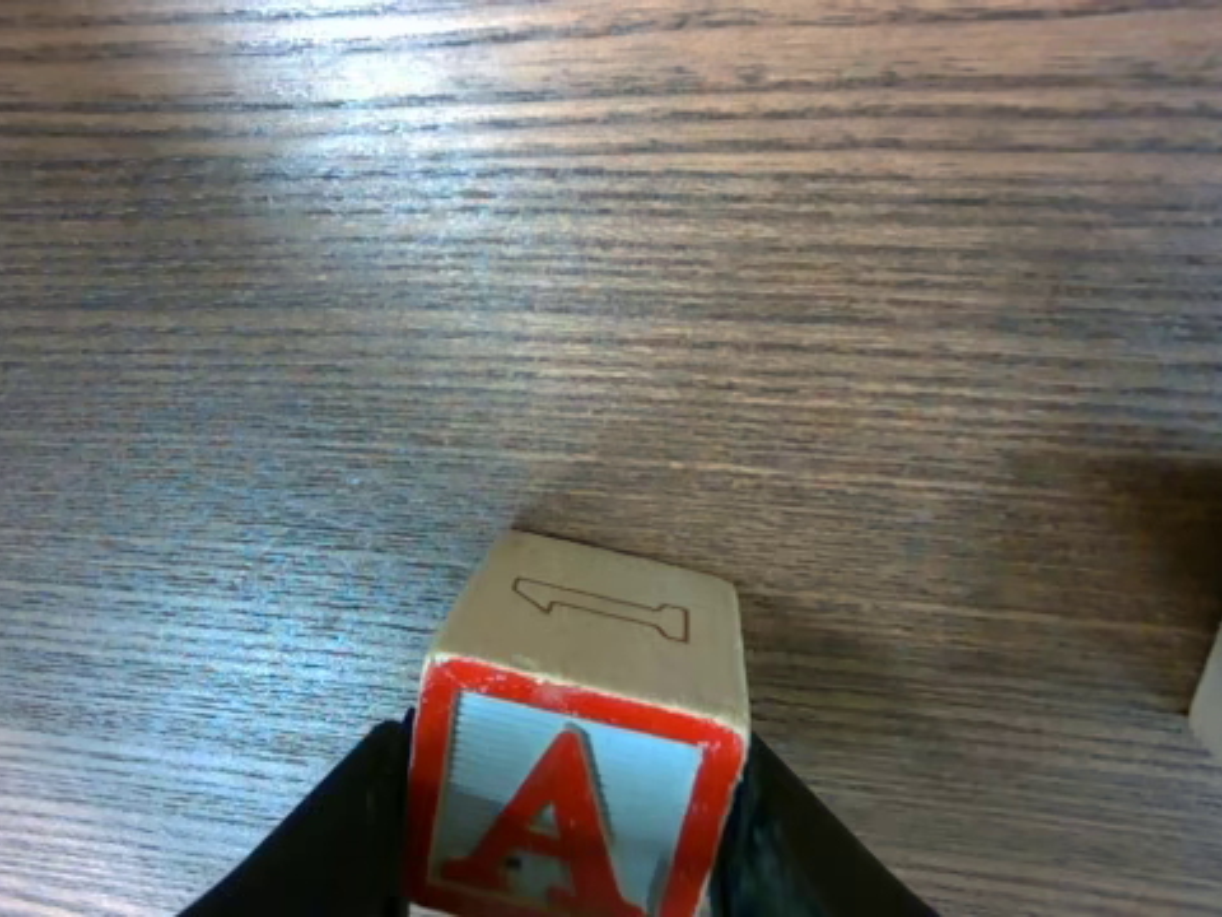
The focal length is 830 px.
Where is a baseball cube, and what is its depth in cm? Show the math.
Position in the image: (584, 717)
Opposite edges: (419, 711), (743, 768)
Apparent size = sqrt((743 - 419)^2 + (768 - 711)^2) = 329 px
Actual size: about 3.0 cm
Distance from the camera = focal length * actual size / apparent size = 830 * 3.0 / 329 = 7.6 cm
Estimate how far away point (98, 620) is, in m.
0.12
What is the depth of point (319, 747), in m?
0.12
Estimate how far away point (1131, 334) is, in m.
0.08
